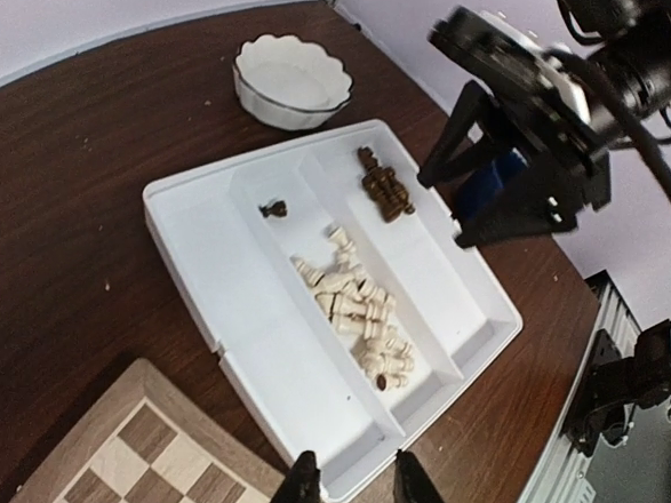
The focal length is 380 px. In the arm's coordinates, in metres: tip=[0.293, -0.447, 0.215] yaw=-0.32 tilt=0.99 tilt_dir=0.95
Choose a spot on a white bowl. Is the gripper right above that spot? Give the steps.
White bowl: at (292, 85)
Going straight down, the gripper lands at: (252, 457)
Gap right in the image ≈ -0.009 m (measured in the arm's xy plane; from this camera angle, the point appears right of the landing spot)
Gap up in the image ≈ 0.394 m
Image right, in the arm's axes = (cos(yaw), sin(yaw)) = (cos(-0.32), sin(-0.32)) = (0.949, -0.315)
Image up, in the arm's axes = (-sin(yaw), cos(yaw)) = (0.315, 0.949)
Move = gap right × image right + gap up × image up = -0.009 × (0.949, -0.315) + 0.394 × (0.315, 0.949) = (0.116, 0.377) m
New position = tip + move = (0.293, -0.447) + (0.116, 0.377) = (0.409, -0.070) m
Distance to move = √(0.116² + 0.377²) = 0.394 m
Lined up (within 0.02 m)? 0.394 ≥ 0.02, so no
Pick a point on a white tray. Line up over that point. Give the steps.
White tray: at (292, 370)
Going straight down, the gripper lands at: (252, 457)
Gap right in the image ≈ 0.030 m
Gap up in the image ≈ 0.071 m
Image right, in the arm's axes = (cos(yaw), sin(yaw)) = (cos(-0.32), sin(-0.32)) = (0.949, -0.315)
Image up, in the arm's axes = (-sin(yaw), cos(yaw)) = (0.315, 0.949)
Move = gap right × image right + gap up × image up = 0.030 × (0.949, -0.315) + 0.071 × (0.315, 0.949) = (0.051, 0.058) m
New position = tip + move = (0.293, -0.447) + (0.051, 0.058) = (0.344, -0.389) m
Distance to move = √(0.051² + 0.058²) = 0.077 m
Lined up already (within 0.02 m)? 0.077 ≥ 0.02, so no
